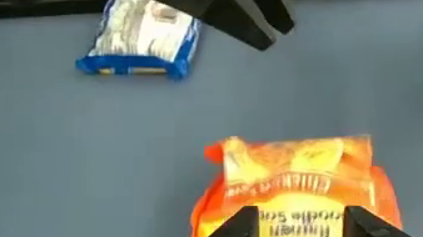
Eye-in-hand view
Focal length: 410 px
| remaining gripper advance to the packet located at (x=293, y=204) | 13.3 centimeters |
